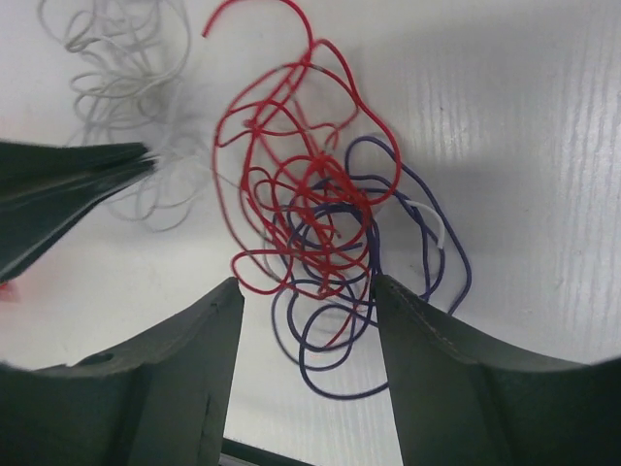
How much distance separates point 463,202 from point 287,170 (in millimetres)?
78

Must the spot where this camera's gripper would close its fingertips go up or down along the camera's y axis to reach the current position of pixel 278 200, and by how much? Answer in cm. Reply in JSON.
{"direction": "up", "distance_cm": 3.6}

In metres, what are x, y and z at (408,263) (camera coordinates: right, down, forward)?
(0.042, 0.011, 0.163)

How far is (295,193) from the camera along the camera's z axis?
177 mm

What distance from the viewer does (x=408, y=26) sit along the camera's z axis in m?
0.139

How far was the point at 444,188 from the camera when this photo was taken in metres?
0.149

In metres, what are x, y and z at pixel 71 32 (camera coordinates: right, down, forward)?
(-0.138, -0.118, 0.216)

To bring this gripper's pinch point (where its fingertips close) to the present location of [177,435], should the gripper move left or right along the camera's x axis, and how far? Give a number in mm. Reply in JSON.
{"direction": "left", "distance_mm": 26}

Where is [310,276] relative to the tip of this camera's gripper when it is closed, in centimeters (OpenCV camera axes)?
(0.1, 0.1, 3.6)

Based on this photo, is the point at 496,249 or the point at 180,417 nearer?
the point at 180,417

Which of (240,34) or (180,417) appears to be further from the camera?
(240,34)

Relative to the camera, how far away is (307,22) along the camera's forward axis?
0.154 meters

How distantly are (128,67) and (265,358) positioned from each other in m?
0.178

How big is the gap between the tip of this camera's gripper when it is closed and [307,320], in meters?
0.053

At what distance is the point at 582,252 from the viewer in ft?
0.438

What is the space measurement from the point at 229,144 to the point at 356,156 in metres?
0.067

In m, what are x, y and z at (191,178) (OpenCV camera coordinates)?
(-0.065, -0.033, 0.205)

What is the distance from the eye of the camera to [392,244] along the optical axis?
0.539ft

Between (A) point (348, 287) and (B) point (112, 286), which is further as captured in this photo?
(B) point (112, 286)

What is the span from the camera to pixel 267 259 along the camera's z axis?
0.197 meters

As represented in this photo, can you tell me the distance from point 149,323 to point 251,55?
0.185 metres

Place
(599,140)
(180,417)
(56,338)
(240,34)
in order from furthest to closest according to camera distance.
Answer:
1. (56,338)
2. (240,34)
3. (599,140)
4. (180,417)

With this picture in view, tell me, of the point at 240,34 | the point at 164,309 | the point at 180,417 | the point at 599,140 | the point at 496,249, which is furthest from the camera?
the point at 164,309

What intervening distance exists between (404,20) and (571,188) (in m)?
0.085

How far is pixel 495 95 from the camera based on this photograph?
0.133 meters

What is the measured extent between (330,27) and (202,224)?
4.68 inches

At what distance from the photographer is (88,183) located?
139mm
